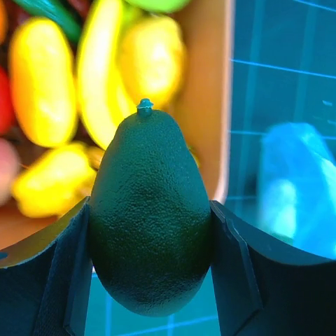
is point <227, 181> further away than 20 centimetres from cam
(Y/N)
Y
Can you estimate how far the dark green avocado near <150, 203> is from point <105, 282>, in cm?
~4 centimetres
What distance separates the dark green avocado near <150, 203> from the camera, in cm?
~11 centimetres
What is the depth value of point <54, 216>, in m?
~0.28 metres
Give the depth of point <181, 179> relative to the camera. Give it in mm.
~115 millimetres
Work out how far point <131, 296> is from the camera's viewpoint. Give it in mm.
~109 millimetres
